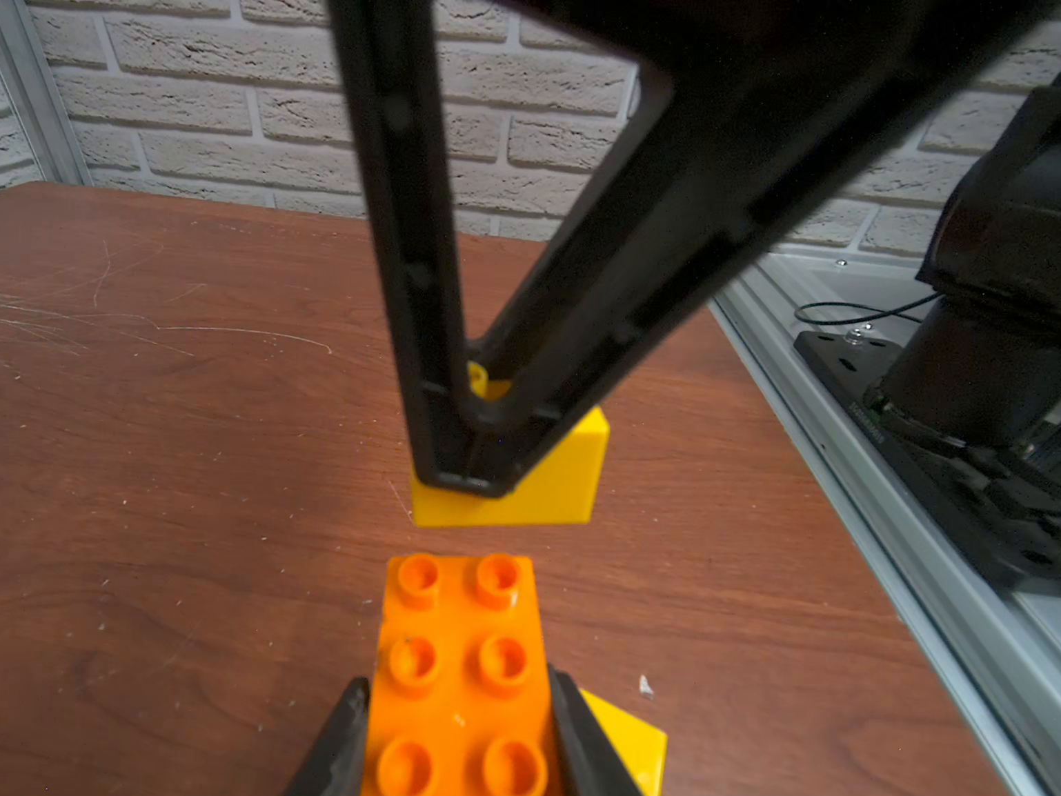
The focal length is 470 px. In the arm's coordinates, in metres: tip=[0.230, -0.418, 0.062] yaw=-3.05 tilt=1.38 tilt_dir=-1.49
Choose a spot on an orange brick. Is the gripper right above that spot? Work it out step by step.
Orange brick: pixel (458, 680)
Going straight down, the gripper lands at: (463, 689)
Error right in the picture ~ -0.001 m
Error up in the picture ~ -0.001 m
Picture right, in the arm's axes = (cos(yaw), sin(yaw)) = (cos(-3.05), sin(-3.05)) = (-0.996, -0.091)
Picture up, in the arm's axes = (-sin(yaw), cos(yaw)) = (0.091, -0.996)
Move = error right * picture right + error up * picture up = -0.001 * (-0.996, -0.091) + (-0.001) * (0.091, -0.996) = (0.001, 0.001) m
New position = tip + move = (0.230, -0.418) + (0.001, 0.001) = (0.231, -0.417) m
Distance to move = sqrt(0.001**2 + 0.001**2) = 0.001 m
Lined up (within 0.02 m)? 0.001 < 0.02, so yes
